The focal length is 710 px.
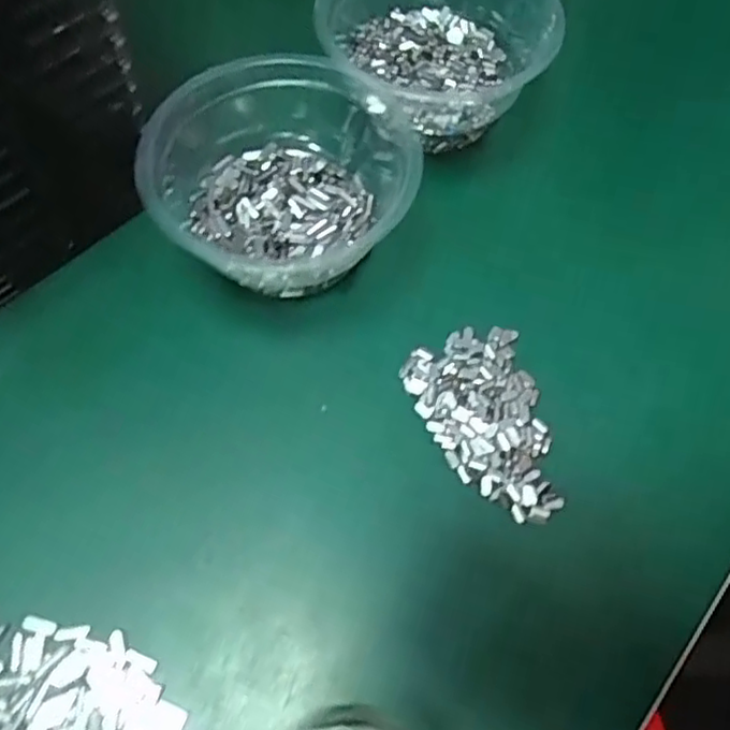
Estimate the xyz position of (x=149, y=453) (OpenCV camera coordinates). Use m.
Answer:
(-0.097, 0.040, 0.320)

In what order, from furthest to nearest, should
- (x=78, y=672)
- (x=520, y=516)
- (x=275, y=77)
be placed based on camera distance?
(x=275, y=77), (x=520, y=516), (x=78, y=672)

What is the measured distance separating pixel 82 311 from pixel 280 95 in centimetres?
13.2

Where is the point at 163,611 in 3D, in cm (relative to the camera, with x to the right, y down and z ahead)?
(-8.7, 10.6, 30.5)

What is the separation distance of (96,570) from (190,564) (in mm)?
41

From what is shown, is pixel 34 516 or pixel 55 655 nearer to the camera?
pixel 55 655

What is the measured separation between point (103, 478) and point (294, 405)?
3.59 inches

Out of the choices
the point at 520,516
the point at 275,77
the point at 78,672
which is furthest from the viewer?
the point at 275,77

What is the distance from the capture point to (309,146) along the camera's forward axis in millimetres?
327

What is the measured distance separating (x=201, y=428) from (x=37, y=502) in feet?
0.255

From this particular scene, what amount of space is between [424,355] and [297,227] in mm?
84

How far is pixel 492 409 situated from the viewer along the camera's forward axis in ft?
0.952

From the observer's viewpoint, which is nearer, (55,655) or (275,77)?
(55,655)

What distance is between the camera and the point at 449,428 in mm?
287

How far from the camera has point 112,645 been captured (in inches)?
9.76

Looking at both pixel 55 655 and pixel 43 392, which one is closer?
pixel 55 655

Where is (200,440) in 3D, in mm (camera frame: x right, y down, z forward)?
(-75, 34, 322)

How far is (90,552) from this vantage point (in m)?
0.312

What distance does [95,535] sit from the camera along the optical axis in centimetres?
31.4

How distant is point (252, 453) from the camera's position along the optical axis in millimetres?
322

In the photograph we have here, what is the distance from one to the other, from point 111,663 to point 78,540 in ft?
0.270

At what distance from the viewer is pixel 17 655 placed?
247 mm

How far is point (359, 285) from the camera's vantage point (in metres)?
0.321
